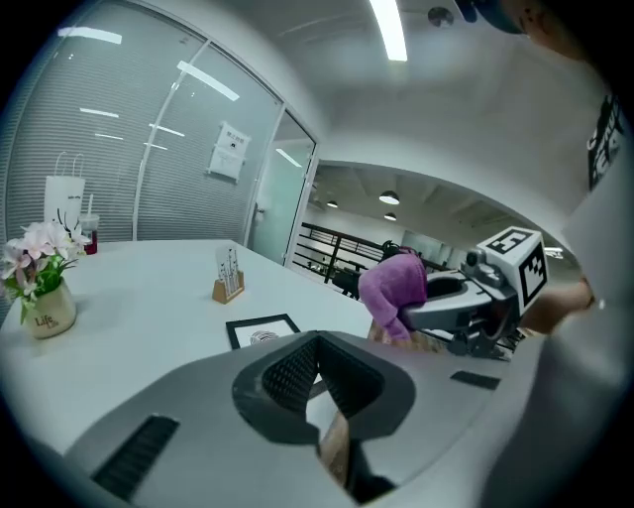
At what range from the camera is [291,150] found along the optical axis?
6.776 ft

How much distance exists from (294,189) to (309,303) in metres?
2.193

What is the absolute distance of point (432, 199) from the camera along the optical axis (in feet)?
12.360

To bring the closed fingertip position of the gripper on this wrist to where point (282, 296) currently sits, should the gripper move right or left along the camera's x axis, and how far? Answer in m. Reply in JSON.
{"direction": "left", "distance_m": 0.116}

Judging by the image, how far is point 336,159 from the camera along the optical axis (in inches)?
84.71

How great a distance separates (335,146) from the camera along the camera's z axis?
84.89 inches

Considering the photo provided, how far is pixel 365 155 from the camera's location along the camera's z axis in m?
1.961

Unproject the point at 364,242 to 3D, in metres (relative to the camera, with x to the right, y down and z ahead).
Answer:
(0.680, -0.166, 2.058)

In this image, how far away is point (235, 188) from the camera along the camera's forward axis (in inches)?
51.13

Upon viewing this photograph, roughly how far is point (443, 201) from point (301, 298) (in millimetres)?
5306

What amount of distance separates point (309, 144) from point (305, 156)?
0.215m

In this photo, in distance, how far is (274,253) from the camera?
2.470m

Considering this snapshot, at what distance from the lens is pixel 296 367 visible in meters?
0.070

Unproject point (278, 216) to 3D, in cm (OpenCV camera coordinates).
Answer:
(-61.7, -62.4, 240.7)

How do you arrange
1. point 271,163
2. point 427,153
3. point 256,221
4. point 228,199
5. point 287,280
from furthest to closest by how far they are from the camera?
point 256,221 → point 271,163 → point 427,153 → point 228,199 → point 287,280

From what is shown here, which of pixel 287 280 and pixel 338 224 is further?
pixel 338 224

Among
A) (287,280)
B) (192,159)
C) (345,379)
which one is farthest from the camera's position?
(192,159)

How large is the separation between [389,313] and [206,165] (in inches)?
60.10

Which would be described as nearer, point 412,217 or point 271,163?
point 271,163

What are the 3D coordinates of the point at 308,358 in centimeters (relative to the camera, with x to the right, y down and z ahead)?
(-0.5, 6.5, 8.2)

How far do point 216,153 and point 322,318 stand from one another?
1.492 metres

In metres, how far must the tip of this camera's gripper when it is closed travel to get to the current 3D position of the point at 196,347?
0.259

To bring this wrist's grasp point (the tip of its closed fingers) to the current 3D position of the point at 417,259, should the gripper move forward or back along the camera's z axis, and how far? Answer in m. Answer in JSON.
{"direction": "forward", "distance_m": 0.033}

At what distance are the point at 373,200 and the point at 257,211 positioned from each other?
3.821 metres

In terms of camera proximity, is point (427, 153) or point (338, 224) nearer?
point (427, 153)

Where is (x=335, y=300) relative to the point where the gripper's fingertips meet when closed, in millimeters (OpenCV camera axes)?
(64, 117, 431)

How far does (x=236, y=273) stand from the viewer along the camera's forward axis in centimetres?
40.5
